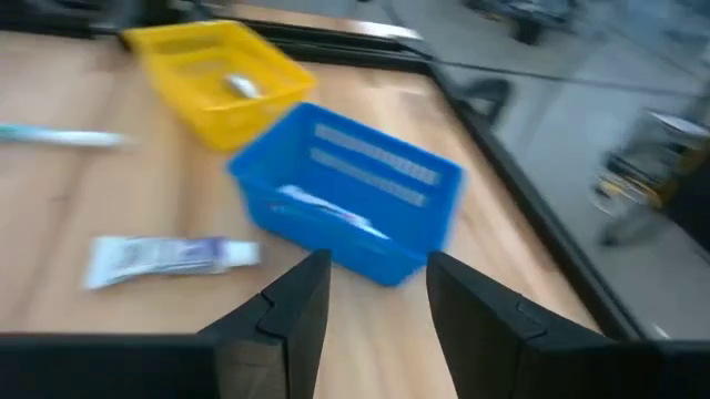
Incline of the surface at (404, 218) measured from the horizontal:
4°
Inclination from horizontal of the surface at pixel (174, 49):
77°
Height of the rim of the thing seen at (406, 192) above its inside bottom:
5.3 cm
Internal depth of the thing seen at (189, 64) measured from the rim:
5.1 cm
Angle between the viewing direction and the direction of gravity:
46°
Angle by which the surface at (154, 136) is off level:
0°
